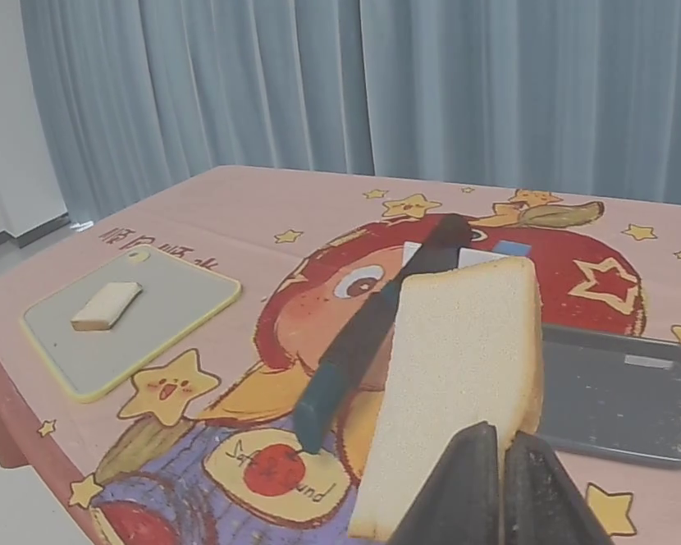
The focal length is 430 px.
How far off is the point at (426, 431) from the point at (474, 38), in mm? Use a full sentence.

Going straight from the point at (474, 38) to the point at (426, 431) covers 1112 millimeters.

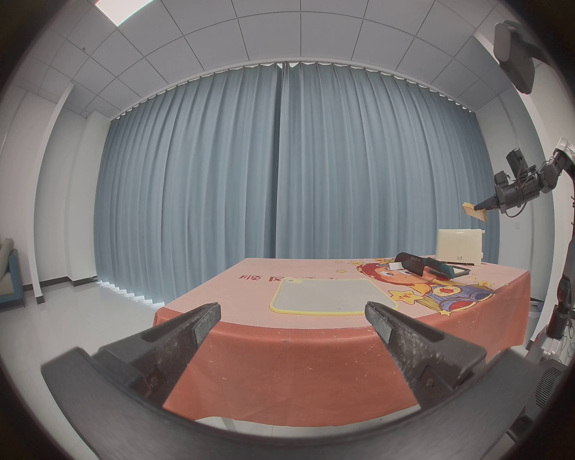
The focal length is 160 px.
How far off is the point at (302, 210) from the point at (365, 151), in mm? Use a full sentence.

Going straight from the point at (365, 151) to the point at (302, 210) covers 802 millimeters.

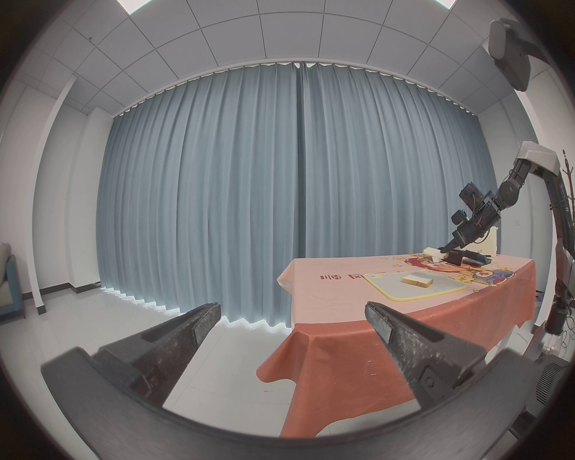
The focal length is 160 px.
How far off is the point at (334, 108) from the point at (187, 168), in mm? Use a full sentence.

Going straight from the point at (187, 168) to the point at (334, 108) covers 1573 millimeters.

